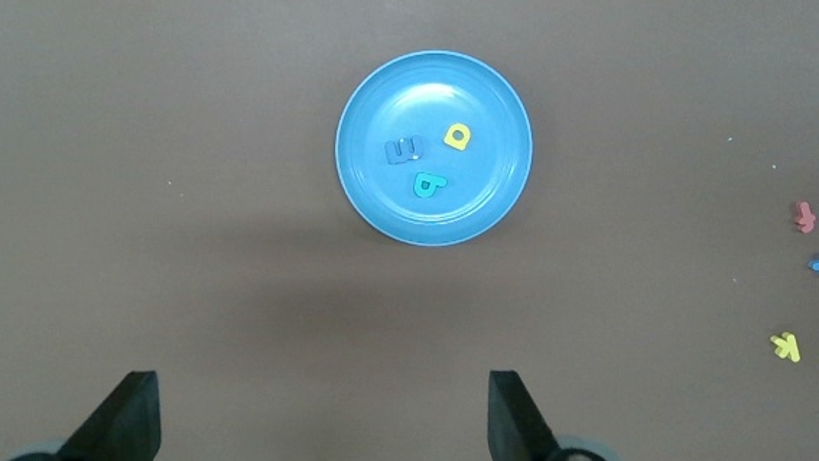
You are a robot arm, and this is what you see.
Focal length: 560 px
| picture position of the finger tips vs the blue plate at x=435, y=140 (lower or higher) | lower |
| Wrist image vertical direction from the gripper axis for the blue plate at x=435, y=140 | up |
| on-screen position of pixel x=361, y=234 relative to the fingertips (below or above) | above |
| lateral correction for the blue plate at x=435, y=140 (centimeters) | 8.6 to the right |
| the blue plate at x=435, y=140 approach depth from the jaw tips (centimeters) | 42.4 |
